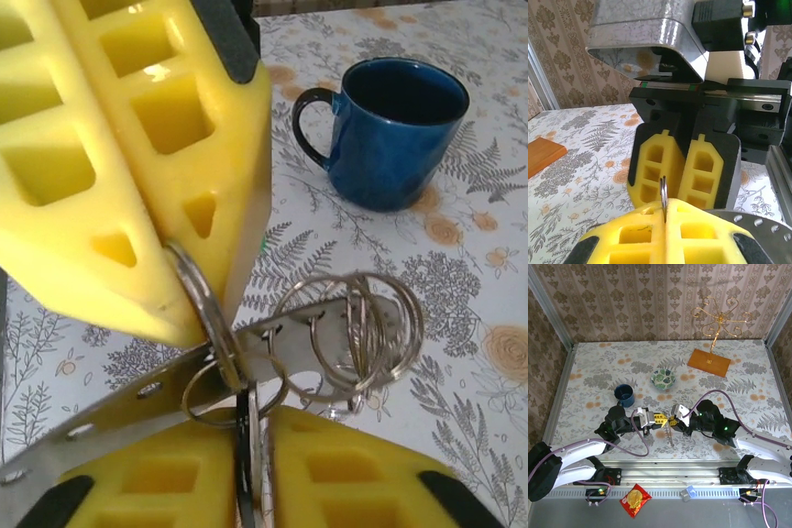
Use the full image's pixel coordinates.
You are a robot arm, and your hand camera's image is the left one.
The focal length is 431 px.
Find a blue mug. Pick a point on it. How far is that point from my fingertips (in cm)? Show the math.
Where the fingertips would meet: pixel (253, 427), depth: about 9.3 cm
Blue mug: pixel (394, 132), depth: about 28.0 cm
Ahead = object depth - fingertip depth = 28.0 - 9.3 = 18.7 cm
Right of the fingertips: about 9.4 cm
Down from the fingertips: about -12.1 cm
Straight-line distance = sqrt(ahead^2 + right^2 + down^2) = sqrt(18.7^2 + 9.4^2 + (-12.1)^2) = 24.2 cm
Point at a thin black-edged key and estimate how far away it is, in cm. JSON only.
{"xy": [248, 474], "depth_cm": 7.4}
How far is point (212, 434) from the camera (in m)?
0.08
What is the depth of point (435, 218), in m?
0.34
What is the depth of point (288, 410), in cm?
8.6
